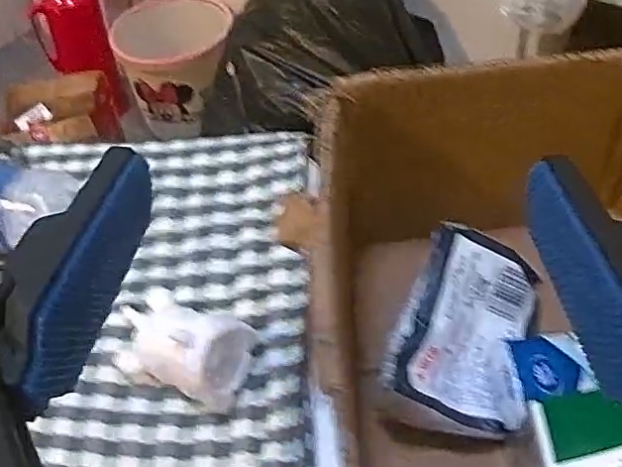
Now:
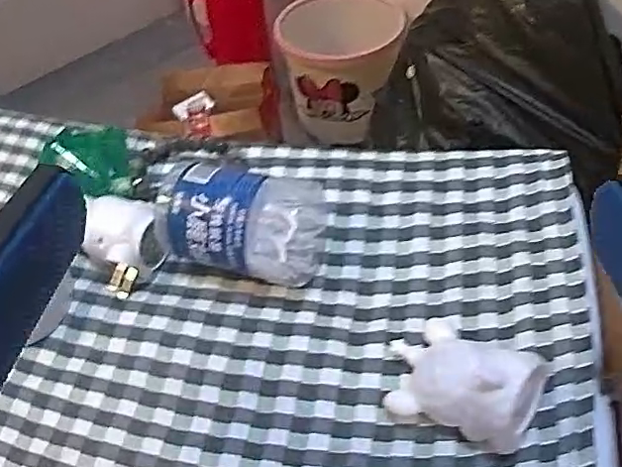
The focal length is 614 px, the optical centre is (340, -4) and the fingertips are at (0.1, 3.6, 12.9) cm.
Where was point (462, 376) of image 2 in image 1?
[163, 338]
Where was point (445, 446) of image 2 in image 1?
[172, 404]
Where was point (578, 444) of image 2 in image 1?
[285, 405]
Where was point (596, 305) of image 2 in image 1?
[315, 277]
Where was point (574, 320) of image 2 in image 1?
[290, 290]
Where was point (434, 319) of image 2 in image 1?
[162, 290]
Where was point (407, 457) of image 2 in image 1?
[139, 413]
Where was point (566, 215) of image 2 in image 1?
[296, 194]
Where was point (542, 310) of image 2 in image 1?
[262, 281]
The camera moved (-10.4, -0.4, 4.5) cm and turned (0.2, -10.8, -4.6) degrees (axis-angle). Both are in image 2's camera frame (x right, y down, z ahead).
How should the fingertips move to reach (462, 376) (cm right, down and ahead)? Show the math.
Same point in image 1: (163, 338)
Lens distortion: too large to triangulate
Estimated depth ≈ 23.0 cm
Right of the camera ≈ 5.4 cm
Down from the camera ≈ 16.8 cm
From the fingertips = (right, down, depth) − fingertips = (5.4, 16.8, 23.0) − (0.1, 3.6, 12.9) = (5.3, 13.2, 10.1) cm
Between the fingers? no
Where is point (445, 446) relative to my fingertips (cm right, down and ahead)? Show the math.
Same point in image 1: (172, 404)
Lens distortion: too large to triangulate
Estimated depth ≈ 23.0 cm
Right of the camera ≈ 4.9 cm
Down from the camera ≈ 21.3 cm
From the fingertips = (right, down, depth) − fingertips = (4.9, 21.3, 23.0) − (0.1, 3.6, 12.9) = (4.8, 17.7, 10.1) cm
Between the fingers? no
